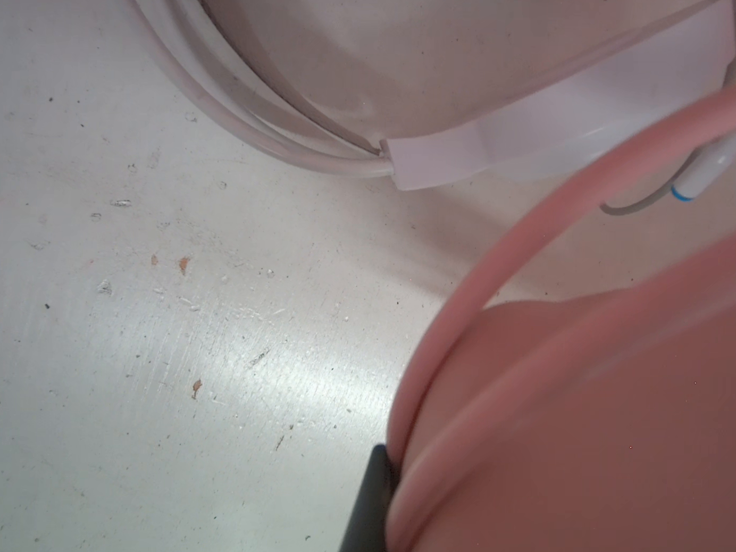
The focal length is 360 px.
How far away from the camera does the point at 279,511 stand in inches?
9.19

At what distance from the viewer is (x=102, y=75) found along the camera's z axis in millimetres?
154

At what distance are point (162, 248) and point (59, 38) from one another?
0.084 meters

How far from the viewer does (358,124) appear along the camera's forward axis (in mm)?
177

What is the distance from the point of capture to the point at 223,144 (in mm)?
169

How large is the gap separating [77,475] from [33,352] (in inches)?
2.65

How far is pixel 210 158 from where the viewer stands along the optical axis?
0.170 meters

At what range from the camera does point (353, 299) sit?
203 mm

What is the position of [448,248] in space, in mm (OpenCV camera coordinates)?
(48, -15, 205)

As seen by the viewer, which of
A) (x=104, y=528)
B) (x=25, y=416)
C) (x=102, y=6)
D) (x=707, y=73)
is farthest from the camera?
(x=104, y=528)

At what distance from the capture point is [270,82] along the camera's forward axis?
0.542 feet

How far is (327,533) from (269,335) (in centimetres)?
14.1

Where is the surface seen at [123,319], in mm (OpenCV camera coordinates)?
(-117, 19, 184)

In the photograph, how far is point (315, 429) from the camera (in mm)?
222

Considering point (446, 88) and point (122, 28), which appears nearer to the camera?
point (122, 28)

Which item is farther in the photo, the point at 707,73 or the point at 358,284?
the point at 358,284

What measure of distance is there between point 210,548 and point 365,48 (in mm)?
280

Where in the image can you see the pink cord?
(664,135)
